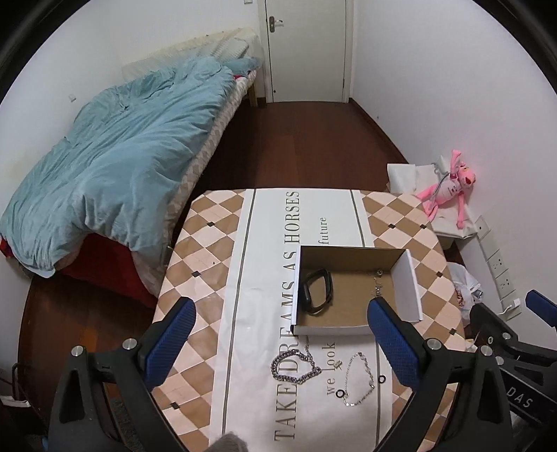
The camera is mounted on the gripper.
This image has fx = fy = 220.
Prompt: What's the camera's distance to the spot at (216, 282)? I need it in inches. Just the number.
Response: 13.9

Prompt: Has the spot at (324, 200) got more than 8 in of space between it and the camera? (Y/N)
Response: Y.

Prompt: What's the depth of the spot at (120, 161) in this frame? I need it in inches. Just the number.
Response: 14.8

Prompt: what depth is the spot at (133, 157) at
I need it in inches. Just the number.
Response: 15.4

Prompt: Straight-line distance, the spot at (216, 282) to the spot at (448, 250)? I need it in inches. Just the number.
Response: 39.2

